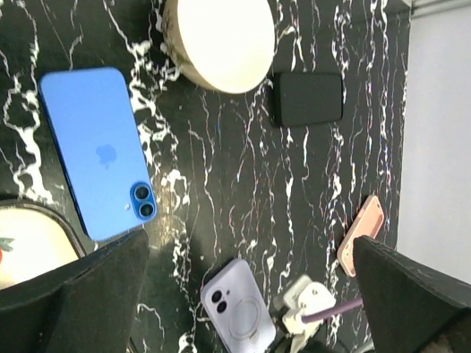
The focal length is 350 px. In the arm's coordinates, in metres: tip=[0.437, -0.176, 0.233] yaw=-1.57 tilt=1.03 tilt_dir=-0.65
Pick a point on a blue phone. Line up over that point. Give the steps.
Blue phone: at (87, 101)
Where the gripper would land: (76, 196)
Offset right in the picture ~ 0.010 m
Offset up in the picture ~ 0.081 m
Picture right, in the arm's axes = (cos(yaw), sin(yaw)) = (cos(-1.57), sin(-1.57)) = (0.001, -1.000)
Picture up, in the arm's axes = (-sin(yaw), cos(yaw)) = (1.000, 0.001)
Move = offset right * picture right + offset up * picture up = 0.010 * (0.001, -1.000) + 0.081 * (1.000, 0.001) = (0.081, -0.010) m
Target = tip + move = (0.437, -0.176) + (0.081, -0.010) = (0.518, -0.186) m
Distance to move = sqrt(0.081**2 + (-0.010)**2) = 0.082 m
Lined up before the move (within 0.02 m)? 0.082 >= 0.02, so no
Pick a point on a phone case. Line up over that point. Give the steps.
Phone case: at (244, 325)
Where the gripper would land: (76, 196)
Offset right in the picture ~ 0.194 m
Offset up in the picture ~ -0.183 m
Picture right, in the arm's axes = (cos(yaw), sin(yaw)) = (cos(-1.57), sin(-1.57)) = (0.001, -1.000)
Picture up, in the arm's axes = (-sin(yaw), cos(yaw)) = (1.000, 0.001)
Move = offset right * picture right + offset up * picture up = 0.194 * (0.001, -1.000) + (-0.183) * (1.000, 0.001) = (-0.183, -0.194) m
Target = tip + move = (0.437, -0.176) + (-0.183, -0.194) = (0.254, -0.370) m
Distance to move = sqrt((-0.183)**2 + (-0.194)**2) = 0.267 m
Lined up before the move (within 0.02 m)? 0.267 >= 0.02, so no
